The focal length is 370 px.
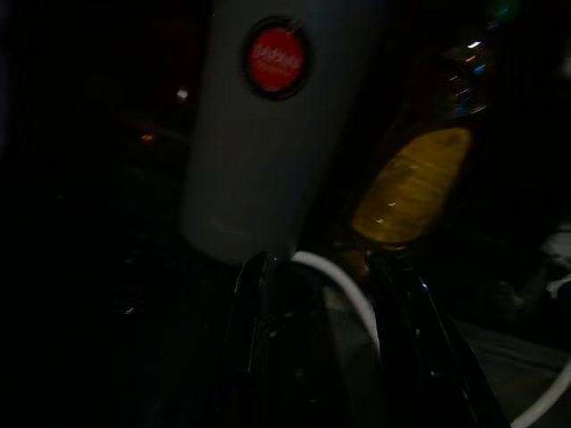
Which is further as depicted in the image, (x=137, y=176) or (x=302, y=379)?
(x=137, y=176)

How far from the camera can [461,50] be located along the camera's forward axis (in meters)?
0.300

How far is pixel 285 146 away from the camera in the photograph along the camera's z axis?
258mm

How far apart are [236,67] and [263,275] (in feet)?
0.624

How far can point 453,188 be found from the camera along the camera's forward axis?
36.0cm

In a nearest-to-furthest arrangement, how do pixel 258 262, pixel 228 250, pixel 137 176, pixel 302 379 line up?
pixel 258 262 < pixel 302 379 < pixel 228 250 < pixel 137 176

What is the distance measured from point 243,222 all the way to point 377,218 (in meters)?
0.156

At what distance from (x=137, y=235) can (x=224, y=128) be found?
0.375 ft

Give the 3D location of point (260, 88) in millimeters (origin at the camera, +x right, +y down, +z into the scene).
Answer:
(-21, -83, 239)

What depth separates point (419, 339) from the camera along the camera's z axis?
0.227ft

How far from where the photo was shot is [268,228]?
0.295m

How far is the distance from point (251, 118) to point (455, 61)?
7.33 inches

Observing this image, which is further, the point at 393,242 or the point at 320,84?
the point at 393,242

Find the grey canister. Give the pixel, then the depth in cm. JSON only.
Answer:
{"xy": [268, 126], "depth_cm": 24.9}

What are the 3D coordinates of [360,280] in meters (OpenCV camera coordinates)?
(0.073, 0.071, 0.376)

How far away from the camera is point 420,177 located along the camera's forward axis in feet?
1.161

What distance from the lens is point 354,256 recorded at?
1.272ft

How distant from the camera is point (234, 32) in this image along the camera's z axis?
0.235m
